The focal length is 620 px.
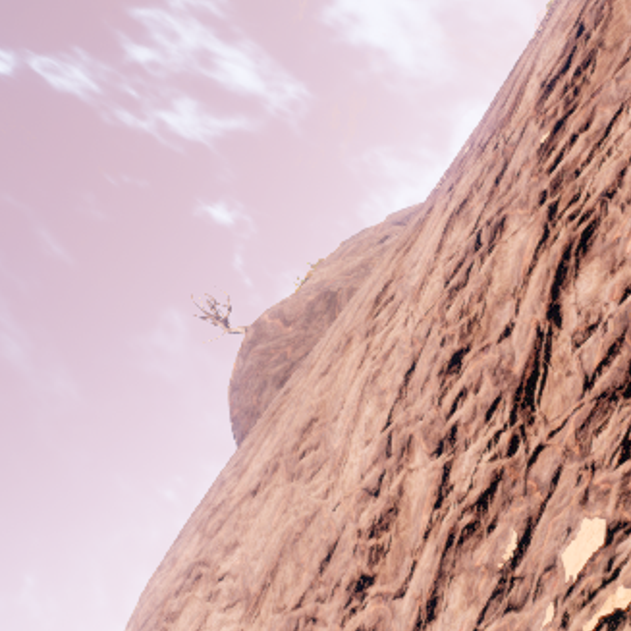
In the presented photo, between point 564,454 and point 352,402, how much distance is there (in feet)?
20.3

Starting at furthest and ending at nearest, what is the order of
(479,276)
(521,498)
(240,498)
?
(240,498), (479,276), (521,498)

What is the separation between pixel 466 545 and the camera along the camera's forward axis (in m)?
5.51

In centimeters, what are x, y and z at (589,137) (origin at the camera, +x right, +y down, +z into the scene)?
(284, -183, 604)

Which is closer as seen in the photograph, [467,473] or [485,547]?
[485,547]

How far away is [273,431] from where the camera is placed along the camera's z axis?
47.4 feet

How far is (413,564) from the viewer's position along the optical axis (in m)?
6.51

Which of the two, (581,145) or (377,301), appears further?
(377,301)

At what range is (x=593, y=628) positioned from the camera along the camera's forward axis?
3.11 meters

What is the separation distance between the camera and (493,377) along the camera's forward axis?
6195 millimetres

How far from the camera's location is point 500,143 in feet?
29.3

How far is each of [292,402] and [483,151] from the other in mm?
7148

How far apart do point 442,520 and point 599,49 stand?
18.4 feet

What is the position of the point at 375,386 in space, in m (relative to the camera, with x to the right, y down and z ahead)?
(1.01, 1.14, 9.70)

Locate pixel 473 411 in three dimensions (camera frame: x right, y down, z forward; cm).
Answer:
(171, 103, 634)

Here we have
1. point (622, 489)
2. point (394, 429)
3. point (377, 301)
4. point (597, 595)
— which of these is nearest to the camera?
point (597, 595)

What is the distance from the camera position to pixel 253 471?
1409 centimetres

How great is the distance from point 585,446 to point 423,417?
353 centimetres

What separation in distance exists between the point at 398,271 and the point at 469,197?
241cm

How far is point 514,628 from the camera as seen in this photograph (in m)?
4.04

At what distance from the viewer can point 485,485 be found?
219 inches

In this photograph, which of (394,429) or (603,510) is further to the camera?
(394,429)

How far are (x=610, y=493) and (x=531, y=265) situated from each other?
319 cm
